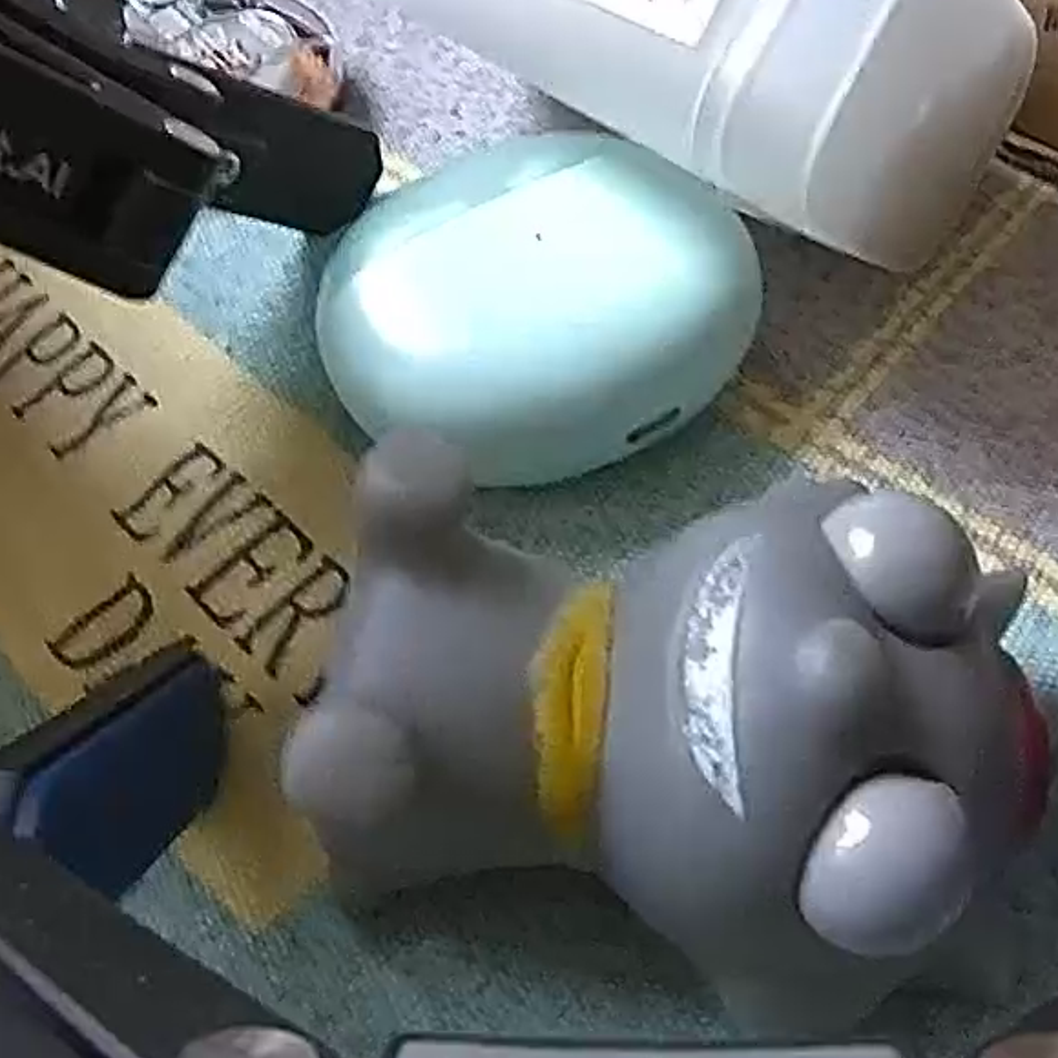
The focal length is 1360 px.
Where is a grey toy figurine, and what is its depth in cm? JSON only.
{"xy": [785, 730], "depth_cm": 10.1}
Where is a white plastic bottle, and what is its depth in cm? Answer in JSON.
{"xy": [814, 39], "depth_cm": 15.5}
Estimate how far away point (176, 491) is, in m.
0.17
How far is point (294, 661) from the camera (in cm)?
15.8
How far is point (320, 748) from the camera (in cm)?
10.8
